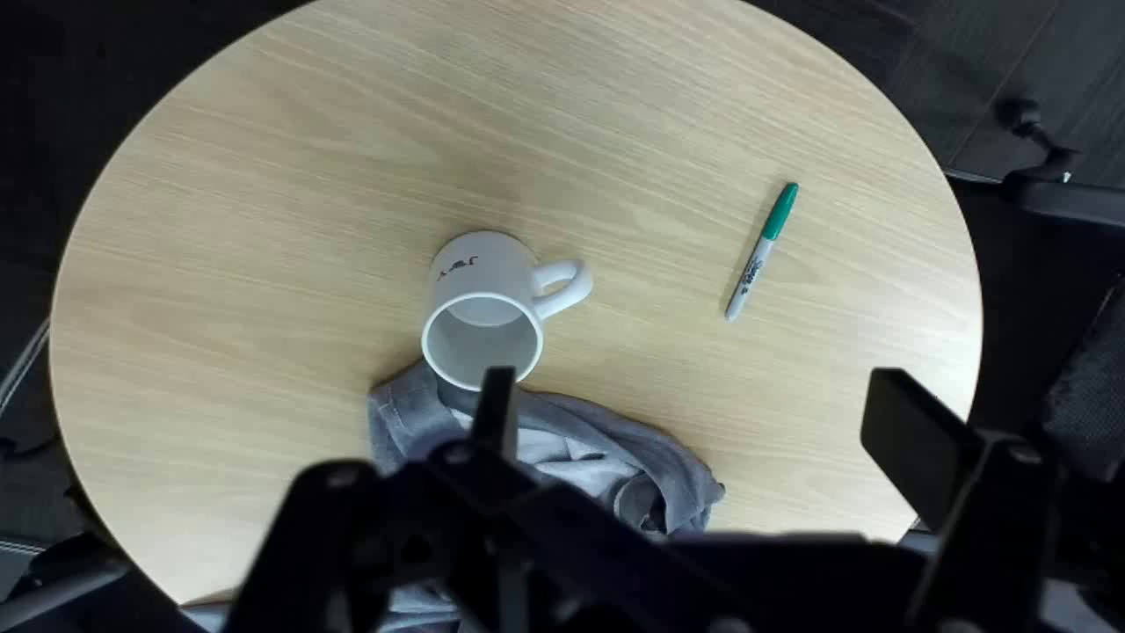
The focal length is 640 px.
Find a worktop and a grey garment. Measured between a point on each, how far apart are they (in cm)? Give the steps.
Worktop: at (264, 221), depth ~ 52.6 cm
Grey garment: at (606, 450), depth ~ 62.6 cm
Gap in the image plane ~ 35.3 cm
Depth gap = 62.6 - 52.6 = 10.0 cm
Distance = sqrt(gap in the image plane**2 + depth gap**2) = sqrt(35.3**2 + 10.0**2) = 36.7 cm
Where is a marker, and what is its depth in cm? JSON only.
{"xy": [760, 251], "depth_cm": 56.0}
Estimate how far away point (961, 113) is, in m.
1.28
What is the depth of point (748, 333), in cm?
61.6
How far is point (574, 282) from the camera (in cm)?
48.4
